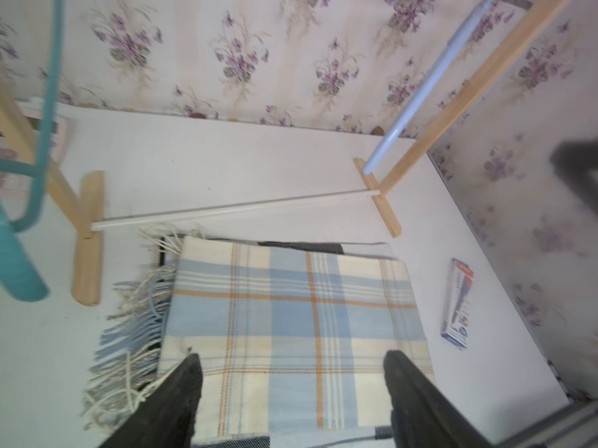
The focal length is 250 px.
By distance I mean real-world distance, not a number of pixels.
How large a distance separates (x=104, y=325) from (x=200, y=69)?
482 millimetres

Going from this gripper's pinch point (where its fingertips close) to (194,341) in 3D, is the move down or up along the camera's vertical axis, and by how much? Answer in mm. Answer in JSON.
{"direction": "down", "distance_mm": 104}

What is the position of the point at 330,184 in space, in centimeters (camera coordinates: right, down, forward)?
(7.7, -9.0, 61.2)

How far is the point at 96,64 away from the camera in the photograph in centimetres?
47.8

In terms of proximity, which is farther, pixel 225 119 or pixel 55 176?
pixel 225 119

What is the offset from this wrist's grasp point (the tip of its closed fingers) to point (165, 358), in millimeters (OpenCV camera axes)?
(-174, 117, 234)

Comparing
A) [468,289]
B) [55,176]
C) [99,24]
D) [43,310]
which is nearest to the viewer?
[55,176]

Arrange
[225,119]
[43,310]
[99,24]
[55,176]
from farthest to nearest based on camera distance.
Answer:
1. [225,119]
2. [99,24]
3. [43,310]
4. [55,176]

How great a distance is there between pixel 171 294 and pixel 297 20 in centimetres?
53.6

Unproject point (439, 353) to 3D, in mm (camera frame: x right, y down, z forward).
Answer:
(270, 234, 488)

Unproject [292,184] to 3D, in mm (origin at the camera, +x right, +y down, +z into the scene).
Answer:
(-16, -84, 575)

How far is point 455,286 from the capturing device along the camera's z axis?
0.561 meters

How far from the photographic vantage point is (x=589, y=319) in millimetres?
562

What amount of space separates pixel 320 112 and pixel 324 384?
1.978 feet

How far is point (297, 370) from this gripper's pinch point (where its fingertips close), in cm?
32.1

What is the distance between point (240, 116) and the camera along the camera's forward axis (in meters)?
0.640

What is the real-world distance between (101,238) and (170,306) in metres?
0.163

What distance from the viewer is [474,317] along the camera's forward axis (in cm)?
55.5

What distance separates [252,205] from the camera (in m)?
0.506

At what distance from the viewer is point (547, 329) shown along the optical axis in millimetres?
627

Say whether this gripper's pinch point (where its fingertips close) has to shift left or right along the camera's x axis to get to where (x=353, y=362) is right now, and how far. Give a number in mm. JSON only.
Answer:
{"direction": "right", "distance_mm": 87}

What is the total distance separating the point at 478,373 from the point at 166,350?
562 millimetres

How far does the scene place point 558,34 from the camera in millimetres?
581

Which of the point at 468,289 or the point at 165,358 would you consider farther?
the point at 468,289

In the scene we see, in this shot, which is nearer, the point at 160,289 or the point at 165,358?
the point at 165,358

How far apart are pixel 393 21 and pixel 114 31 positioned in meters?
0.558

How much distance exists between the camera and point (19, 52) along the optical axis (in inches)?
17.18
